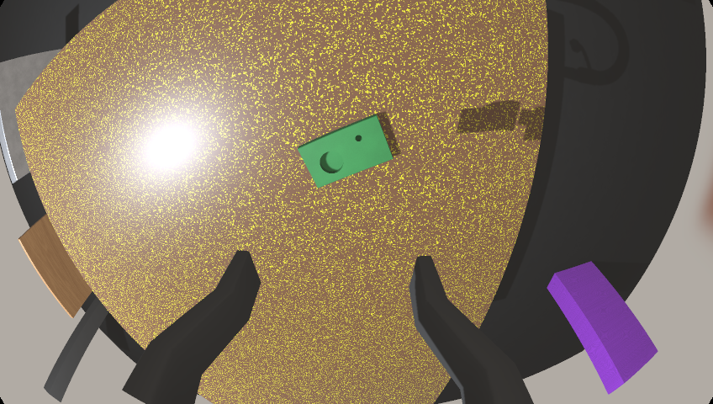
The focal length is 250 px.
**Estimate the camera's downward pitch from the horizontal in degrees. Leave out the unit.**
61

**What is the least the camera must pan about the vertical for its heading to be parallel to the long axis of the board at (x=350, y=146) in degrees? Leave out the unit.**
71

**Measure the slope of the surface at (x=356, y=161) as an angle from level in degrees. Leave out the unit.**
0

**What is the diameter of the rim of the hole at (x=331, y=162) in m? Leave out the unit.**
0.02

